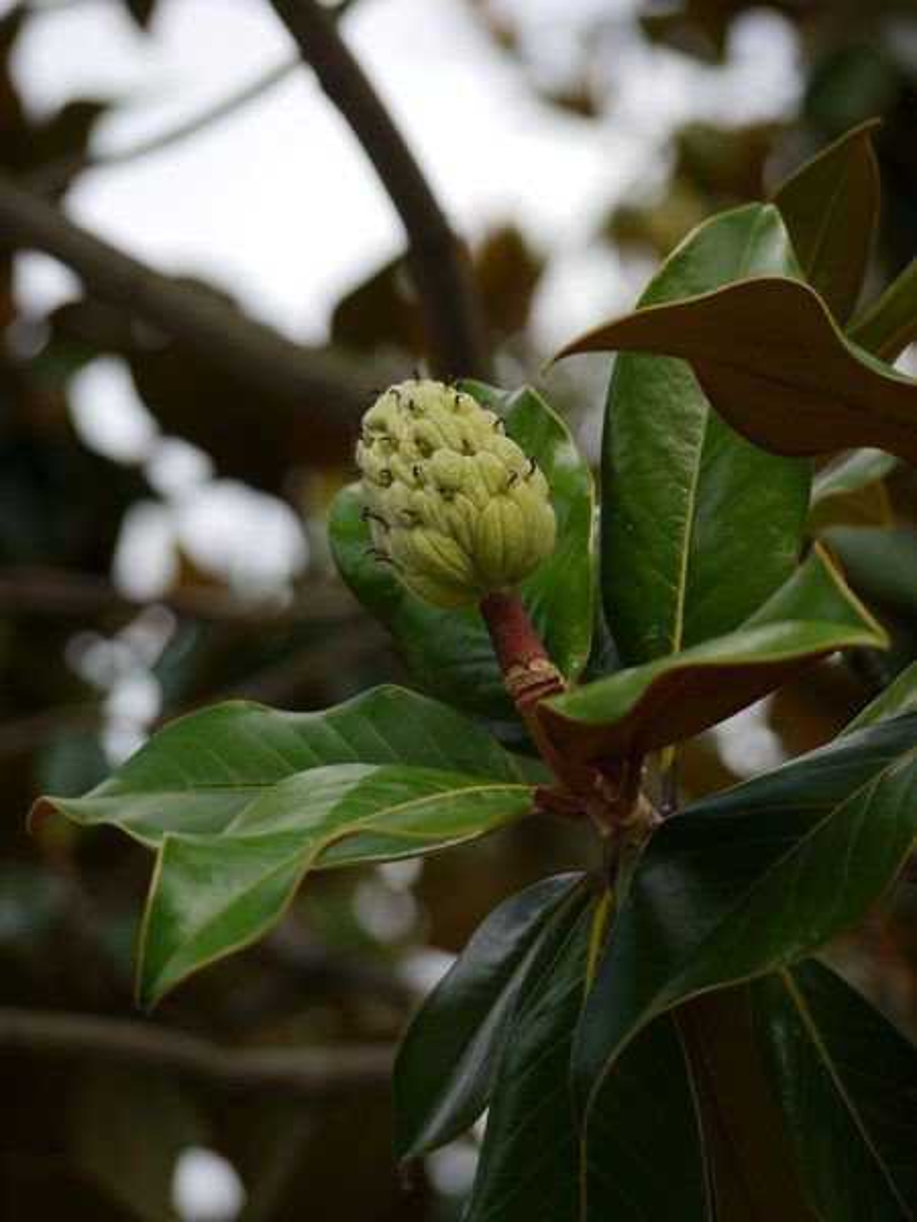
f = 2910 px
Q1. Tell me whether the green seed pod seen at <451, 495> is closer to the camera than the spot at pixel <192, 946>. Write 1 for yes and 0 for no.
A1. 0

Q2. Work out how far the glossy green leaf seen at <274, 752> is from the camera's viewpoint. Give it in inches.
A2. About 34.7 in.

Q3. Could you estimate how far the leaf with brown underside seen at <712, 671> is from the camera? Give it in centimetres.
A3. About 76.8 cm.

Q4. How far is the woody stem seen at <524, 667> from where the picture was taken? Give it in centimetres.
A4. About 86.0 cm.

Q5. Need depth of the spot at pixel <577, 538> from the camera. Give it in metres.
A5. About 0.925 m.

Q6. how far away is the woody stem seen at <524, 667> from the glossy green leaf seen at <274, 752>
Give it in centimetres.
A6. About 8.3 cm.

